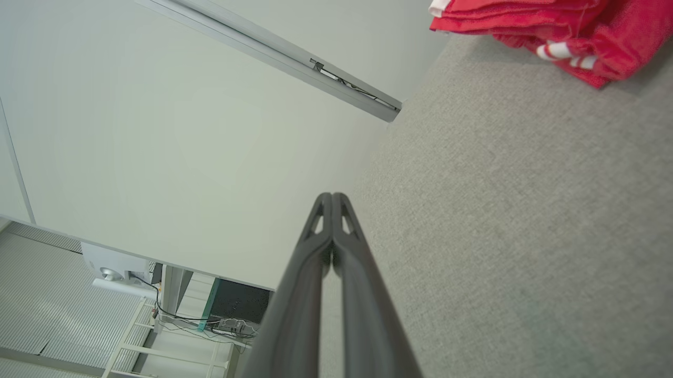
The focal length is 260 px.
[request] Estimate how far the surface at x=188, y=202 lies from the surface at x=512, y=331 in the physical scene. Measure in centimetres.
[reply] 98.5 centimeters
[request] Distance of the surface at x=366, y=88 from camera < 100 centimeters? Return a boolean.
[reply] true
[request] Work out whether the surface at x=138, y=208 or the surface at x=558, y=302 is the more distant one.
[reply] the surface at x=138, y=208
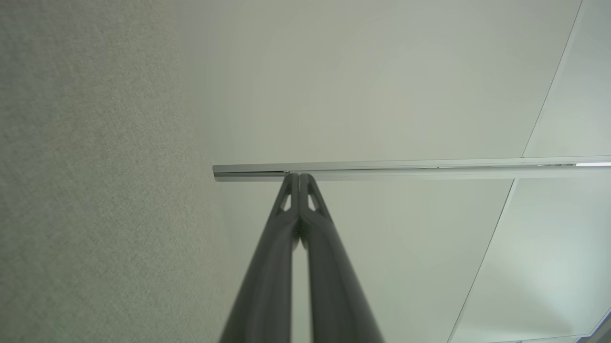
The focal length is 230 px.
[request] Estimate how far the surface at x=406, y=57 lies from the surface at x=388, y=178 in the physical scene. Measure in centimetres.
[reply] 35.2 centimeters
[request] Distance of the surface at x=488, y=206 from camera < 46 centimeters? Return a boolean.
[reply] false
[request] Work out whether the surface at x=147, y=214 or the surface at x=360, y=59 is the more distant one.
[reply] the surface at x=360, y=59
